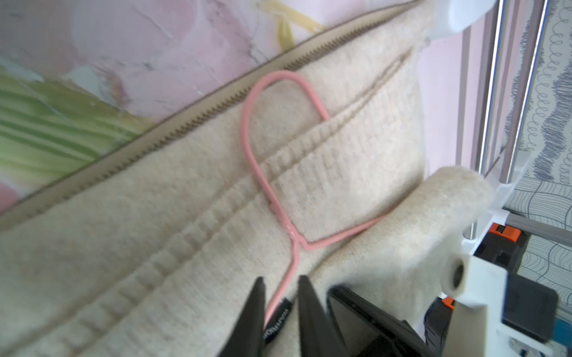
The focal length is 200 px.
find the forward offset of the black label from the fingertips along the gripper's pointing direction 0.022 meters.
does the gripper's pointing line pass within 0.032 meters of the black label No.
